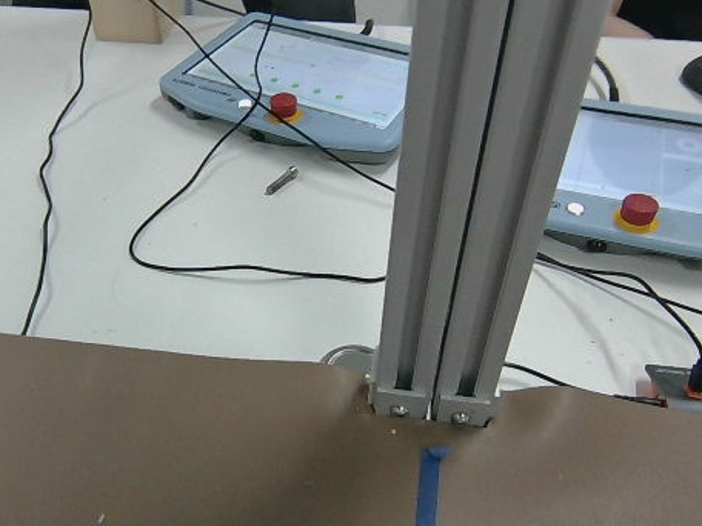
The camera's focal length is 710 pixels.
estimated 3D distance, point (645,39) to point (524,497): 81 centimeters
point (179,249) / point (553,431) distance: 39 centimeters
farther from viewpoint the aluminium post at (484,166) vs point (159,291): point (159,291)
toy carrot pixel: no toy carrot in view
